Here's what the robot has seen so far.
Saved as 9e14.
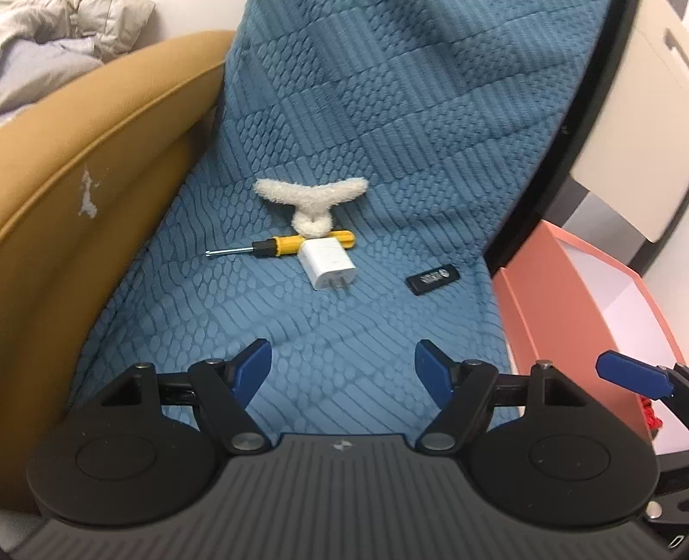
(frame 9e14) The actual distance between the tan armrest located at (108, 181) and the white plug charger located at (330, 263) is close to 20.4 centimeters.
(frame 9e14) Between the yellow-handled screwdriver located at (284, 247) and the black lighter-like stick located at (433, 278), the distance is 17.2 centimeters.
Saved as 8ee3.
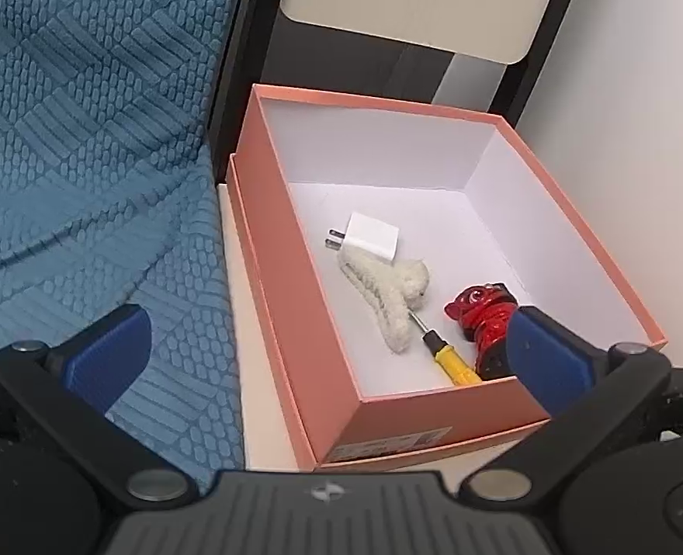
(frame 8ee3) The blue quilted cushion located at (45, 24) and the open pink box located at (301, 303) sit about 34.6 centimeters from each other.
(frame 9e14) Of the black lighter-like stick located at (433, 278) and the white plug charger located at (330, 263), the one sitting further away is the black lighter-like stick.
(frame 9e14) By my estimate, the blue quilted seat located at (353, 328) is 28.7 centimeters from the camera.
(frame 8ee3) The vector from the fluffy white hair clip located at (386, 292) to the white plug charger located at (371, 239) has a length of 6.9 centimeters.
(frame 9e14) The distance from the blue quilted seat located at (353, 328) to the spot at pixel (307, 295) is 5.2 centimeters.
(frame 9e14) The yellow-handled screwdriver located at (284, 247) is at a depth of 31.6 centimeters.
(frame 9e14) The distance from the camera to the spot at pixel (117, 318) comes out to 19.9 centimeters.
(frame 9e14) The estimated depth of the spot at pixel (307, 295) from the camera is 29.8 centimeters.
